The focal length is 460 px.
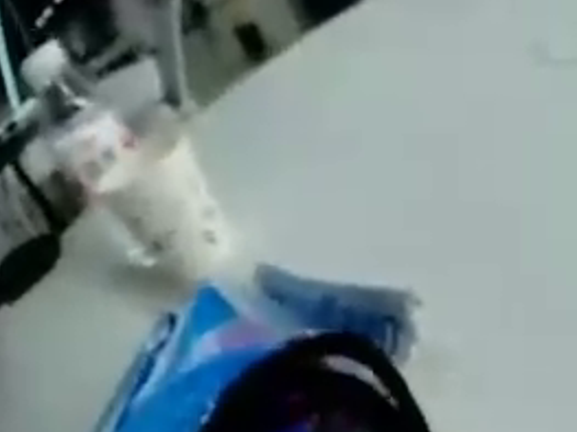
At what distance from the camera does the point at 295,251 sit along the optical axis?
27.0cm

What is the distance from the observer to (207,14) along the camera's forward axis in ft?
14.171

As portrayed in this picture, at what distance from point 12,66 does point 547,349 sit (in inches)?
22.65

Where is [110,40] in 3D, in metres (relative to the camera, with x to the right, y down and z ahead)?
(-1.870, -1.759, 4.277)

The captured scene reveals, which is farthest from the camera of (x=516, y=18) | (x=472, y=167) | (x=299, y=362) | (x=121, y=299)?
(x=516, y=18)

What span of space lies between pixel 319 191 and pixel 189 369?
0.541 feet

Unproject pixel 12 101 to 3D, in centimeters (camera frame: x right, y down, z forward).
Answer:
(-32.9, -13.4, 46.5)

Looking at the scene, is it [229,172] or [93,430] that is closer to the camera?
[93,430]

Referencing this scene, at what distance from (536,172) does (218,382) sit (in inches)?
7.59

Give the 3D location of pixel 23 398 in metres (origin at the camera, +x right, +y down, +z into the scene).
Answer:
(-0.209, 0.128, 0.293)

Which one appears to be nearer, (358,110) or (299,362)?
(299,362)

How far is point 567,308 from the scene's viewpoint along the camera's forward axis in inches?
6.11

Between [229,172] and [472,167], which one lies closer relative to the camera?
[472,167]

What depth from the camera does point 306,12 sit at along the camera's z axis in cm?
372.9

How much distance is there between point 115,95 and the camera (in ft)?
5.840

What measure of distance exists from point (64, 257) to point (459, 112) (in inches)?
16.07

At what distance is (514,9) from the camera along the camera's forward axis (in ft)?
1.530

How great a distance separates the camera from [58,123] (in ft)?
0.937

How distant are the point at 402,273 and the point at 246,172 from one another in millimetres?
211

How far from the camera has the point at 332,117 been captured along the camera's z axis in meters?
0.407

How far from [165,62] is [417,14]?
116.5 centimetres

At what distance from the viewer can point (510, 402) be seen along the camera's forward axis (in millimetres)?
138

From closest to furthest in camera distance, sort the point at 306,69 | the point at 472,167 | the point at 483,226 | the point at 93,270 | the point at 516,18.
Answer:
the point at 483,226 → the point at 472,167 → the point at 93,270 → the point at 516,18 → the point at 306,69
